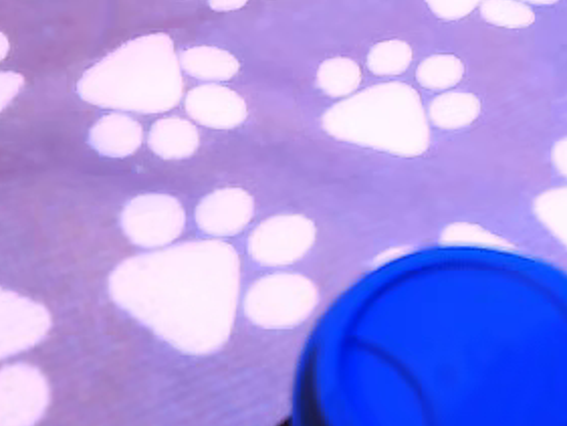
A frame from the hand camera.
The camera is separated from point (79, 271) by 151mm.
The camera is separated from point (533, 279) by 91mm.
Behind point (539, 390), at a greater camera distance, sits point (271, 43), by 102mm.
